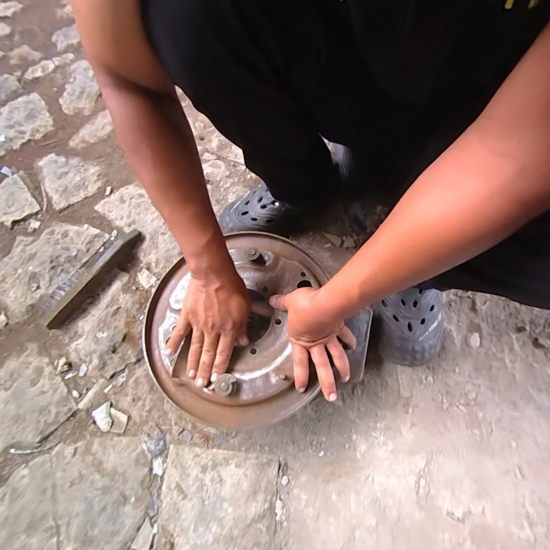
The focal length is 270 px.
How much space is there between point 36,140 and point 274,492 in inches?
36.55

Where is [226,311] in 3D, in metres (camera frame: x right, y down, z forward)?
(-0.065, 0.049, 0.364)

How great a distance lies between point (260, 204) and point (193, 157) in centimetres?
22.6

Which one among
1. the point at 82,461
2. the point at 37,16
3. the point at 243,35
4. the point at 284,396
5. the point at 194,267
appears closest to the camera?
the point at 243,35

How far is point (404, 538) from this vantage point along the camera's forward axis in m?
0.402

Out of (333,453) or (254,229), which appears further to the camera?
(254,229)

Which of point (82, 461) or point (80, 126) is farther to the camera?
point (80, 126)

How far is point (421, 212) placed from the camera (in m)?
0.208

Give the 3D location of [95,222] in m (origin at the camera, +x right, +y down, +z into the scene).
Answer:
(-0.391, -0.114, 0.594)

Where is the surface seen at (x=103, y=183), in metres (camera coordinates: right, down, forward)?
(-0.399, -0.214, 0.637)

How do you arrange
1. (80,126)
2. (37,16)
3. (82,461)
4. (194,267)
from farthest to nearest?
1. (37,16)
2. (80,126)
3. (82,461)
4. (194,267)

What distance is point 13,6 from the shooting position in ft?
2.688

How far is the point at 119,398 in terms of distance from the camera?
47.8 cm

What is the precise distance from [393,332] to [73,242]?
646mm

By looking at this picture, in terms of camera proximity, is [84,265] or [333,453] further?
[84,265]

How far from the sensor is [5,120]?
67.9 centimetres

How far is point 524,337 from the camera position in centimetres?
50.2

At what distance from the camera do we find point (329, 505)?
0.416m

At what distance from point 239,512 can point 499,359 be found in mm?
500

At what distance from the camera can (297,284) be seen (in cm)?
44.8

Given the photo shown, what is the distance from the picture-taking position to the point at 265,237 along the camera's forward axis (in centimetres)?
49.1

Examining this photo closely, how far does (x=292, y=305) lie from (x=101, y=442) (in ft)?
1.303

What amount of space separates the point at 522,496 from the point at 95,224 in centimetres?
90.5
